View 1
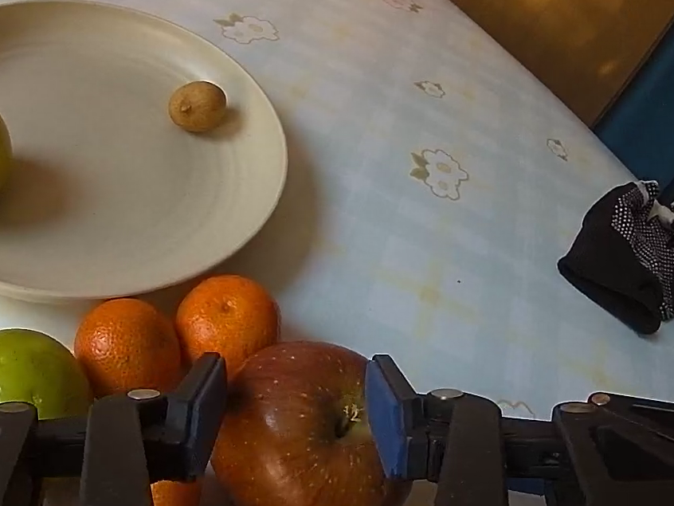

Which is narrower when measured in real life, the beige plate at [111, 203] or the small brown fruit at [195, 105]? the small brown fruit
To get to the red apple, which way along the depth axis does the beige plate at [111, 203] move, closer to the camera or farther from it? closer
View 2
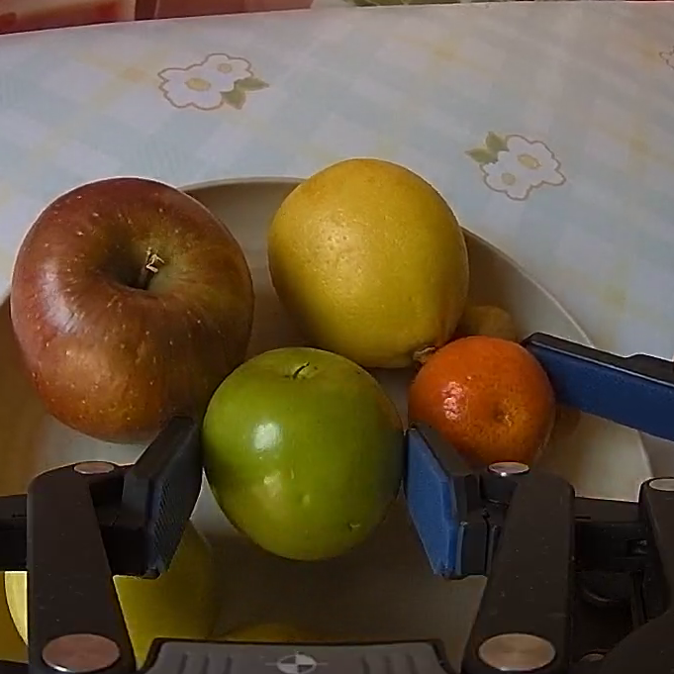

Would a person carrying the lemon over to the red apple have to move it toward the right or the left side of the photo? left
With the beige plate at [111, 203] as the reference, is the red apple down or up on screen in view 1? down
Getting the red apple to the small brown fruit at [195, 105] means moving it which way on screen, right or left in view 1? left
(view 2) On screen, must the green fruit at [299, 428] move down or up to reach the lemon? up
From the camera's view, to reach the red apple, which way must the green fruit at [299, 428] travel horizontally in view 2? left
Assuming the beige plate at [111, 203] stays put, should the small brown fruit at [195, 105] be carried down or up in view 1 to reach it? down
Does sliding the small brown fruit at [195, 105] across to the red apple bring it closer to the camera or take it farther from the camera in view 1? closer
